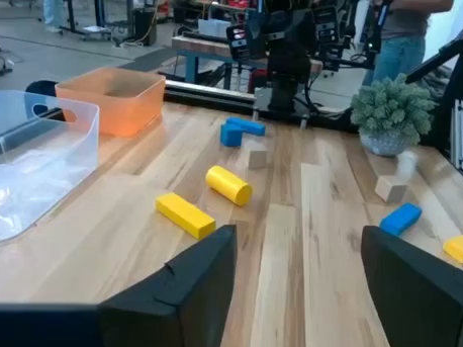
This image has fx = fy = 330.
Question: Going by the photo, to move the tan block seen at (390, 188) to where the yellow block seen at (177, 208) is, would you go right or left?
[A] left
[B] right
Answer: A

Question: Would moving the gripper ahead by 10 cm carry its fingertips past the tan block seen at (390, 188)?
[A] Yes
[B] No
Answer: B

